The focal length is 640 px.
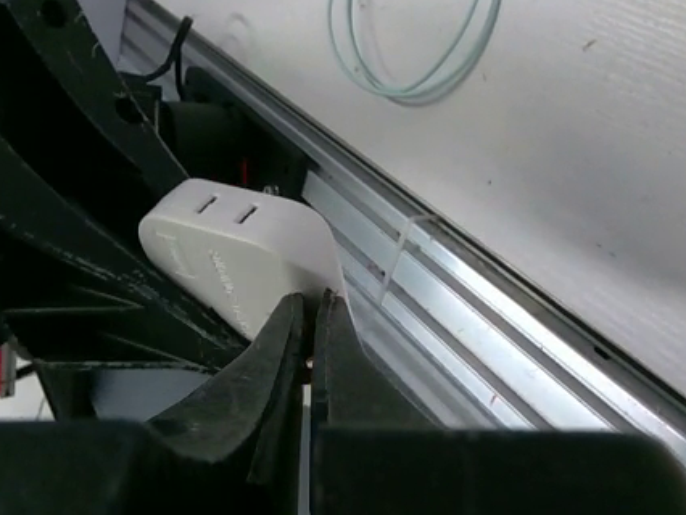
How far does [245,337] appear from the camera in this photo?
0.568ft

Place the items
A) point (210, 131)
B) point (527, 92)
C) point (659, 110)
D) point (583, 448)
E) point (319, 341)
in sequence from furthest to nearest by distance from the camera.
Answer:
point (210, 131)
point (527, 92)
point (659, 110)
point (319, 341)
point (583, 448)

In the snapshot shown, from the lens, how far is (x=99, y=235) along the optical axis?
166 millimetres

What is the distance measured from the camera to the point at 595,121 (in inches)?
10.91

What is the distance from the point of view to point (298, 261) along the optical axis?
0.467 ft

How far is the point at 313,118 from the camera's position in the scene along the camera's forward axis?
44.3cm

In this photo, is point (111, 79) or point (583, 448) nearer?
point (583, 448)

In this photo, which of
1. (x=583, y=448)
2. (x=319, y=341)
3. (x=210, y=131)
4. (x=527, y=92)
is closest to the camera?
(x=583, y=448)

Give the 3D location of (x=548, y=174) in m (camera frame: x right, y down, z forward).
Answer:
(0.097, -0.039, 0.298)

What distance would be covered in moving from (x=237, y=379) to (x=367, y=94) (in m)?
0.33

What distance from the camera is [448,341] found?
0.36 metres

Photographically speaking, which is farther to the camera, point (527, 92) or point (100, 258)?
point (527, 92)

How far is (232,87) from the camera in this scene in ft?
1.69

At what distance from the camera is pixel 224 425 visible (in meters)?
0.08

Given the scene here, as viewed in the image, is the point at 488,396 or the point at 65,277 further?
the point at 488,396

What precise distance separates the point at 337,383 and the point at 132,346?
0.383ft

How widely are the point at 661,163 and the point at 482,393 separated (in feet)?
0.49

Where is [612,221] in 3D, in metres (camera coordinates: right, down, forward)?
(0.117, -0.016, 0.275)

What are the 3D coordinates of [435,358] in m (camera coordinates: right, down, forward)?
(0.052, 0.057, 0.363)

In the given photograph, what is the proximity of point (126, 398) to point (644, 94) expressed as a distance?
0.70 metres

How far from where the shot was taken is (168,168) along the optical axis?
0.604 feet

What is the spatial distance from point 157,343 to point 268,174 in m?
0.30

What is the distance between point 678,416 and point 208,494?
0.27 metres
